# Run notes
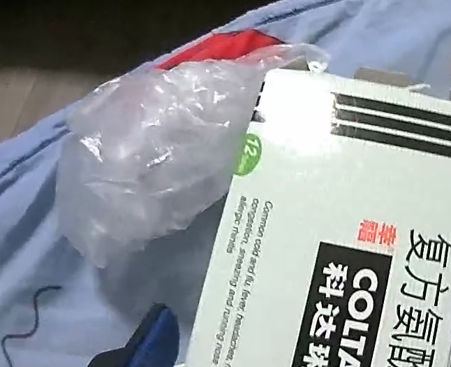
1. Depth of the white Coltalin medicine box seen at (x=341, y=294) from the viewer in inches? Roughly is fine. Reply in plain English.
Depth: 4 in.
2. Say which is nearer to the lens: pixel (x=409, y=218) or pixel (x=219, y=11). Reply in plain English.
Pixel (x=409, y=218) is nearer the lens.
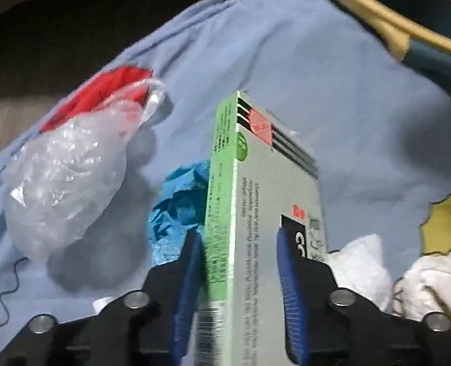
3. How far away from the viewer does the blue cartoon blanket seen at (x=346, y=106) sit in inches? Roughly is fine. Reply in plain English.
Roughly 8 in from the viewpoint.
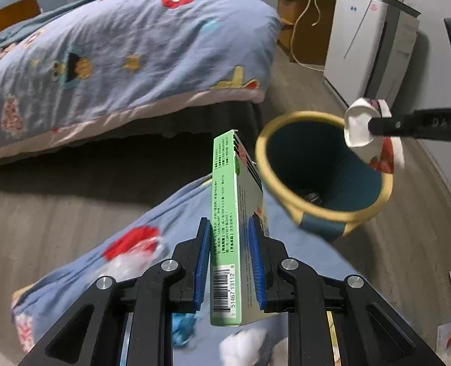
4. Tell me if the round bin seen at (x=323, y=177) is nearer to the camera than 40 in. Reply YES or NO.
YES
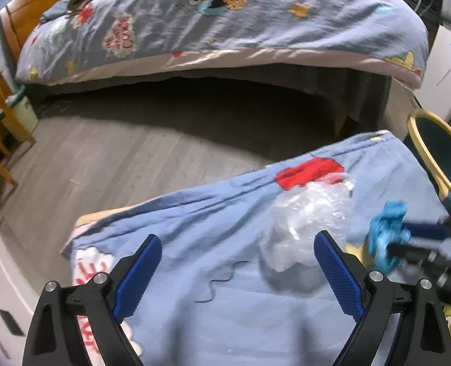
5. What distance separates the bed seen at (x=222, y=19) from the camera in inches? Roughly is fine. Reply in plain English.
About 14 in from the camera.
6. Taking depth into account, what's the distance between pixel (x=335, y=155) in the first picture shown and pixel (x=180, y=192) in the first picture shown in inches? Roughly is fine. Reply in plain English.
Roughly 2 in.
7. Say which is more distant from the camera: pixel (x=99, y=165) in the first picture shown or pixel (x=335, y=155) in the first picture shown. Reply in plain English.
It's pixel (x=99, y=165) in the first picture shown.
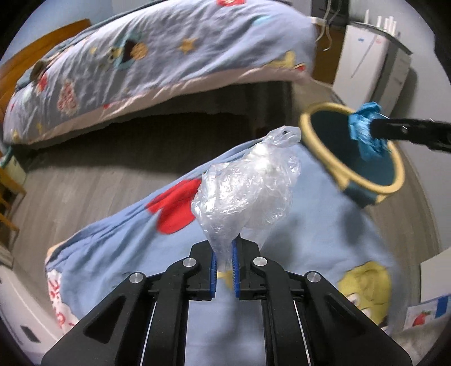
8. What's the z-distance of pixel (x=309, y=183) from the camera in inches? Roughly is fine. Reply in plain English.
Pixel (x=309, y=183) sits about 9 in away.
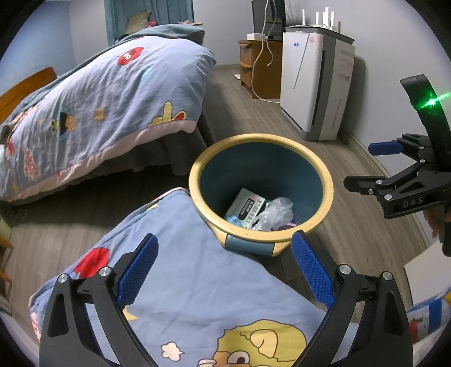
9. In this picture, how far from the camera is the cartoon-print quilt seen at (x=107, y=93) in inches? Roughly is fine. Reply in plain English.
Depth: 12 in.
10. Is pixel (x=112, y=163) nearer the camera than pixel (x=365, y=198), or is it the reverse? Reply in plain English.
It looks like pixel (x=112, y=163) is nearer.
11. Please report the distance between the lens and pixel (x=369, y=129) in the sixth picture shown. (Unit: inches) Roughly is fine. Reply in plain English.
It's 24 in away.
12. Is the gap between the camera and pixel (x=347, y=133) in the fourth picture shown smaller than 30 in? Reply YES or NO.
YES
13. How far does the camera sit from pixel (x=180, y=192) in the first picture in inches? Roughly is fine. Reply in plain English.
Estimated at 6 in.
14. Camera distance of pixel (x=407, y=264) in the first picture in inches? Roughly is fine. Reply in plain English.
About 4 in from the camera.
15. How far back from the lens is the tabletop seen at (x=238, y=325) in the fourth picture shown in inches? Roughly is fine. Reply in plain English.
The tabletop seen at (x=238, y=325) in the fourth picture shown sits about 6 in away.
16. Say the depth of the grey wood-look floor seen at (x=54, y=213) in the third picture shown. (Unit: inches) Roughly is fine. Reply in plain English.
The camera is 23 in from the grey wood-look floor seen at (x=54, y=213) in the third picture shown.
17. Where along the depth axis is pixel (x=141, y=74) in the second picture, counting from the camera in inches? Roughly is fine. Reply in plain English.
9 in.
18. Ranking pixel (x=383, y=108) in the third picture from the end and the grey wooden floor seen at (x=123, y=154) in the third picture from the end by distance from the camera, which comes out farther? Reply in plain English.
The grey wooden floor seen at (x=123, y=154) in the third picture from the end is more distant.
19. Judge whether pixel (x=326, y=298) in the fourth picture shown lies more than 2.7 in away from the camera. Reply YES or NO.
YES
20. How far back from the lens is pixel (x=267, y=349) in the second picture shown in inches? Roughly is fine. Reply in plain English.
4 in.
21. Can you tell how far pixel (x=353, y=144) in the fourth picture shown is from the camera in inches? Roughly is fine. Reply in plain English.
Around 9 in.
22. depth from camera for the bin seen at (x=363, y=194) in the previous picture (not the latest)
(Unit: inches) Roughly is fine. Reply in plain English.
Looks like 8 in.
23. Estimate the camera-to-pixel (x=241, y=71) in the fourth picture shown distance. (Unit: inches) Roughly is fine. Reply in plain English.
It's roughly 19 in from the lens.
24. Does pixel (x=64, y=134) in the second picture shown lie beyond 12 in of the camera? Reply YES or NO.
NO
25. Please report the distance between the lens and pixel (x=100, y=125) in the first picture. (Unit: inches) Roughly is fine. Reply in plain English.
About 6 in from the camera.
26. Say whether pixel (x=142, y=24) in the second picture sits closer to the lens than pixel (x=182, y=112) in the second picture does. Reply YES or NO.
NO
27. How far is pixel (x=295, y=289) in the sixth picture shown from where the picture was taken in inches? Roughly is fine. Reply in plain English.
Its depth is about 15 in.
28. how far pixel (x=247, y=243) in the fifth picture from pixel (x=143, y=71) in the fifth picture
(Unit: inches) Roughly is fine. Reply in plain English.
Best guess: 19 in.
